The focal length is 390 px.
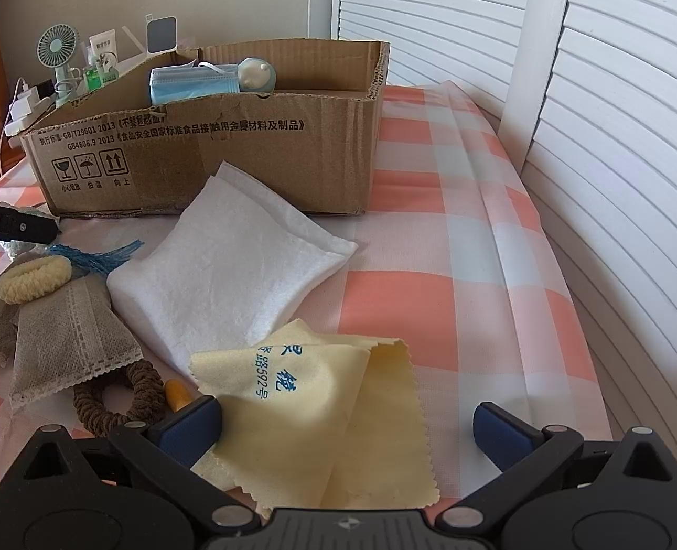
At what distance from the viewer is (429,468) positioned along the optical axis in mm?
126

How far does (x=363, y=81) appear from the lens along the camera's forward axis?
1.312ft

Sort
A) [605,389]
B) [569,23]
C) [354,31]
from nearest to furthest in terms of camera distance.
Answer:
[569,23] < [605,389] < [354,31]

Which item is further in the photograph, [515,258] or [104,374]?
[515,258]

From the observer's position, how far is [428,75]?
560mm

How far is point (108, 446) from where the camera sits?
74 millimetres

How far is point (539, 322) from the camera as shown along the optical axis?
0.180m

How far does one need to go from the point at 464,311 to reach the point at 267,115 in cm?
14.3

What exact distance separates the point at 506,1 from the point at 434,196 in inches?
12.44

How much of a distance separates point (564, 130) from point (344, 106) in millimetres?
235

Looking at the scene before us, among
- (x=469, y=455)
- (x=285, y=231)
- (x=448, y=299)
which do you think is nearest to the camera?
(x=469, y=455)

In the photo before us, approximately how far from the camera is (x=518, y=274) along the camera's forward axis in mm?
206

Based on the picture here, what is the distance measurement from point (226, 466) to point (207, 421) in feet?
0.057

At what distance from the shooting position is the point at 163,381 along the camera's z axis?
152 millimetres

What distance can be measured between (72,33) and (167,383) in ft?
2.898

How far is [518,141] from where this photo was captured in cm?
35.9

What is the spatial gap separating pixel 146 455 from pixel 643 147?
0.340 meters

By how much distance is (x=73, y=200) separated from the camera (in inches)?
9.52

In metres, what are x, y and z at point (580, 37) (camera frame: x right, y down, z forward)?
(0.203, -0.211, 0.242)

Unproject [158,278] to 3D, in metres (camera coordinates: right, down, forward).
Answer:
(-0.088, 0.000, 0.177)

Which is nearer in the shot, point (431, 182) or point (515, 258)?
point (515, 258)

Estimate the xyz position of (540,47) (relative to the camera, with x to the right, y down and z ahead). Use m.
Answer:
(0.186, -0.220, 0.288)

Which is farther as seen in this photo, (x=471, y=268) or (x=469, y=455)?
(x=471, y=268)
